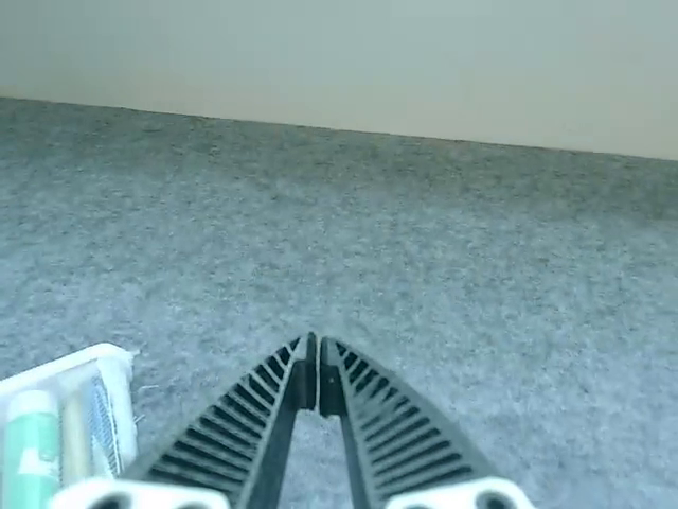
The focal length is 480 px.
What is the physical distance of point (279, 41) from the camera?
42.4 cm

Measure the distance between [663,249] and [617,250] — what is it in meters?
0.03

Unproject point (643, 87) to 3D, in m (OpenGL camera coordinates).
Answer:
(0.241, 0.138, -0.396)

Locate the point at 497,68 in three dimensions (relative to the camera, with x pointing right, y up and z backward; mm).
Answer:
(124, 158, -407)

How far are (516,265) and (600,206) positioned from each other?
10.9 centimetres

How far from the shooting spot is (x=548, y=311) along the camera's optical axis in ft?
0.92

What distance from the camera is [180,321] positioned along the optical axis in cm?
27.3

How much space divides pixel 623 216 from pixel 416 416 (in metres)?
0.33

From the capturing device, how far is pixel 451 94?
428 millimetres

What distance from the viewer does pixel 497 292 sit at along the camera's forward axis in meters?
0.29

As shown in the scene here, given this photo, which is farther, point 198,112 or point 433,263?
point 198,112

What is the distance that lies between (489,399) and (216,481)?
183 millimetres

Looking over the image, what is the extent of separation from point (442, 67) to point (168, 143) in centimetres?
25.3

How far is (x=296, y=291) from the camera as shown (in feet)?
0.96

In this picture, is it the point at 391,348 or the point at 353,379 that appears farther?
the point at 391,348

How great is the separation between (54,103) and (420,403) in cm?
55.3

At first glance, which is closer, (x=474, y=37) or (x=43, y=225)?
(x=43, y=225)

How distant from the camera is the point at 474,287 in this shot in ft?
0.97

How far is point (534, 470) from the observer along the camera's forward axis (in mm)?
208

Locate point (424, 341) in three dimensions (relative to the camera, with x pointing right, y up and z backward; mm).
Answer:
(40, -48, -263)

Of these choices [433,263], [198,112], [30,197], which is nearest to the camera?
[433,263]

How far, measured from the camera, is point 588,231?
1.124ft

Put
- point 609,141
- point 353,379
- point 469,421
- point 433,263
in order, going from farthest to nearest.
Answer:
point 609,141 → point 433,263 → point 469,421 → point 353,379
